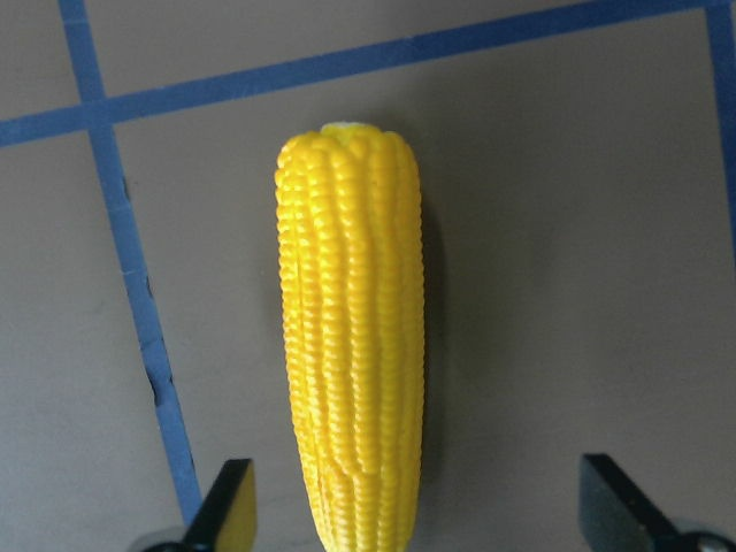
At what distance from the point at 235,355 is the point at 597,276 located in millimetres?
149

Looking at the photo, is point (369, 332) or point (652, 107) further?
point (652, 107)

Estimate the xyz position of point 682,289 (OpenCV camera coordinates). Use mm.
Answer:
(124, 6, 213)

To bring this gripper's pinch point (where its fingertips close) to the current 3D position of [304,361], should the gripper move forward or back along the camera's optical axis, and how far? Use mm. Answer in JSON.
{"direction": "forward", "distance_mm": 24}

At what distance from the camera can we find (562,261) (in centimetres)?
21.1

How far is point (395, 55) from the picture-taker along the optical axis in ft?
0.66

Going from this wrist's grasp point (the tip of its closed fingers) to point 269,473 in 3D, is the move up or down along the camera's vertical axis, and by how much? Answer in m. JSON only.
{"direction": "down", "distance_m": 0.025}

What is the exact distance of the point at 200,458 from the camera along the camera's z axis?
0.730ft

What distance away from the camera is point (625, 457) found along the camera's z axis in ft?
0.73

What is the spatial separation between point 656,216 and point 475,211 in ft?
0.23

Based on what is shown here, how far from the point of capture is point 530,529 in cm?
22.6

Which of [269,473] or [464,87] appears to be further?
[269,473]

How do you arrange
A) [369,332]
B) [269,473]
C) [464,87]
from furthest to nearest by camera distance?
[269,473] > [464,87] > [369,332]

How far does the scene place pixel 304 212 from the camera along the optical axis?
173mm

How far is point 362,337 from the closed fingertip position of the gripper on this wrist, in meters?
0.04

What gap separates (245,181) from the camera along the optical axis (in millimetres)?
208

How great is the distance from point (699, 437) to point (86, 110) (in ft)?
0.92

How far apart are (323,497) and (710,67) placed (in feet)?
0.71

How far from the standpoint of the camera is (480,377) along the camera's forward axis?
218 mm

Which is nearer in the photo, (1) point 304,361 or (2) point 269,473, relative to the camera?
(1) point 304,361

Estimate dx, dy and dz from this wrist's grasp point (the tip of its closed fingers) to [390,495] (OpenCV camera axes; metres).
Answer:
(-0.006, 0.019, 0.027)

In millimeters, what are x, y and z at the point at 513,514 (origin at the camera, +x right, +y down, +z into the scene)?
(60, 102, 225)

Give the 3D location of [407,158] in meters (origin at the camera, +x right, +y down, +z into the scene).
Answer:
(0.012, -0.039, 0.177)

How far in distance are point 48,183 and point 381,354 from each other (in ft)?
0.48

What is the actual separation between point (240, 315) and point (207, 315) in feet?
0.04

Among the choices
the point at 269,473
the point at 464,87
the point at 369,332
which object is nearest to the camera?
the point at 369,332

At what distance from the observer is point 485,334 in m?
0.21
